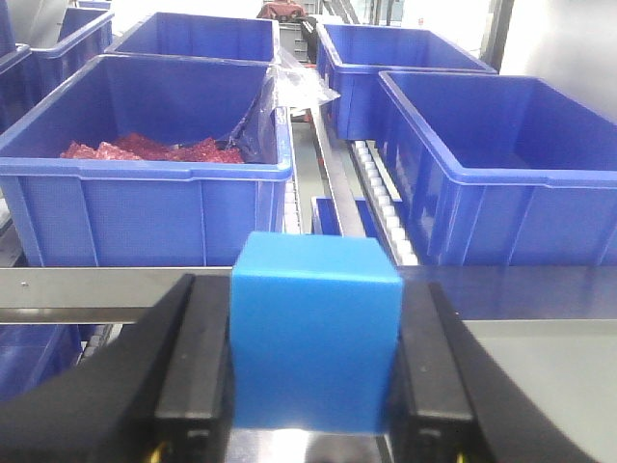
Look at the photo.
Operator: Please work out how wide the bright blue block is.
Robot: 1.3 in
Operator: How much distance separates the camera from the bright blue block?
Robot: 3.7 in
